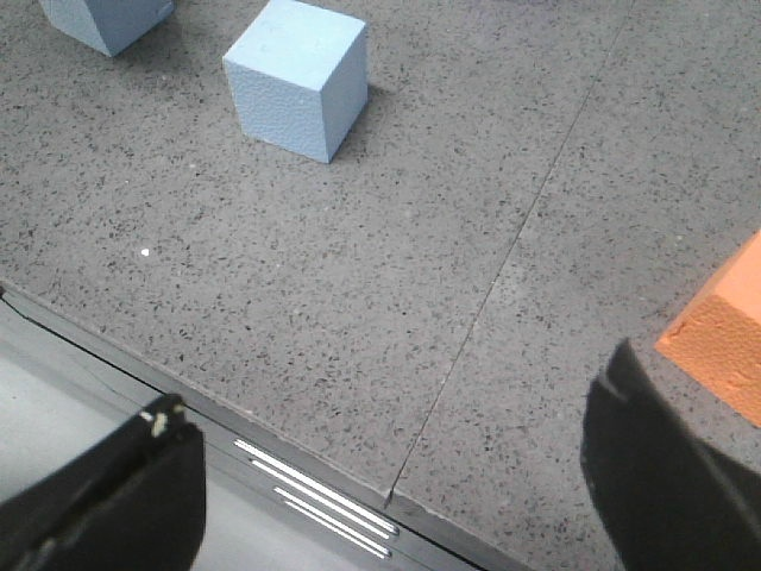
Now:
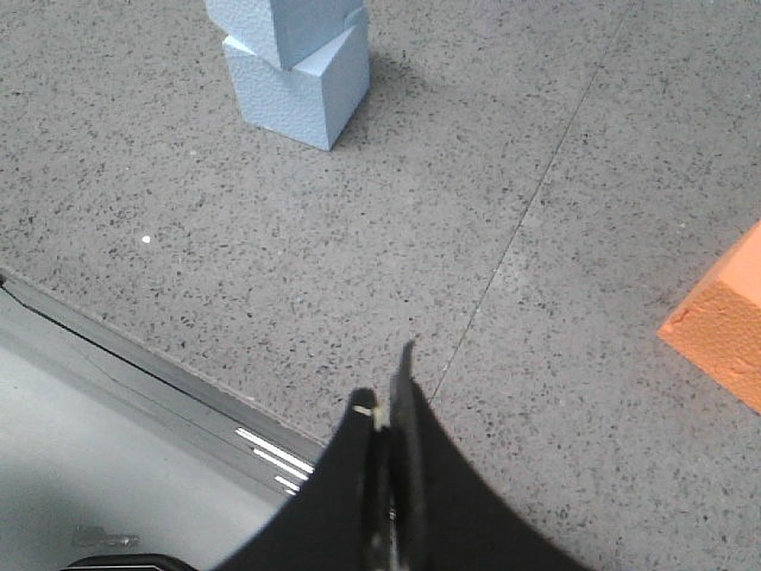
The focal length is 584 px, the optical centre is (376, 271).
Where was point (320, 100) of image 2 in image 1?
[319, 114]
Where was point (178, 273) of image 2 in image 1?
[177, 285]
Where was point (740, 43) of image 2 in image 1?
[735, 56]
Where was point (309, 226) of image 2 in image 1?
[308, 239]
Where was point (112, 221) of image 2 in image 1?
[111, 234]
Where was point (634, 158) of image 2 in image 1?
[631, 171]
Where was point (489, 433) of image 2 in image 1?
[487, 447]
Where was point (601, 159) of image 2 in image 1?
[597, 172]
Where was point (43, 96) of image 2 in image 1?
[44, 110]
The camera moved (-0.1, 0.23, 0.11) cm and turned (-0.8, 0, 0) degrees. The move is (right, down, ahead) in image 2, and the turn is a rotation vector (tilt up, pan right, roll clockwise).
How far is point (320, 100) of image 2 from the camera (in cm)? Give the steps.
Match in image 1: (319, 114)
Lens distortion: small
With the camera's turn undone = (319, 114) rotated by (0.8, 0, 0) degrees = (319, 105)
Parallax in y = 105 - 100 = 5 px, too small to triangulate
Depth by eye ~ 31.8 cm
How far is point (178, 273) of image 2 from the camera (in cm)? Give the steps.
Match in image 1: (177, 285)
Lens distortion: small
With the camera's turn undone = (177, 285) rotated by (0.8, 0, 0) degrees = (177, 277)
Parallax in y = 277 - 273 = 4 px, too small to triangulate
Depth by eye ~ 31.3 cm
